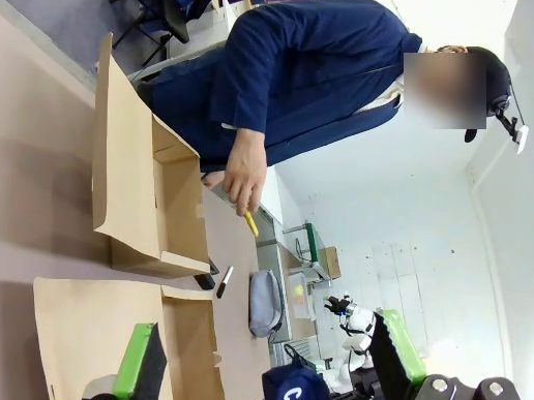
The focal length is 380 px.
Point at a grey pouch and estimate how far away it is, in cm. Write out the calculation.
Position in the image: (266, 306)
Edges: (266, 271), (266, 336)
Size in pixels = 336 - 271 = 65 px
Actual size ~ 20.8 cm
Distance = focal length * actual size / size in pixels = 380 * 20.8 / 65 = 121.6 cm
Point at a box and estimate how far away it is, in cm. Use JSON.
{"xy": [147, 177], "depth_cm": 51.4}
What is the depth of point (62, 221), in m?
0.446
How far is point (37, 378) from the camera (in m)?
0.347
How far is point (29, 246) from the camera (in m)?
0.383
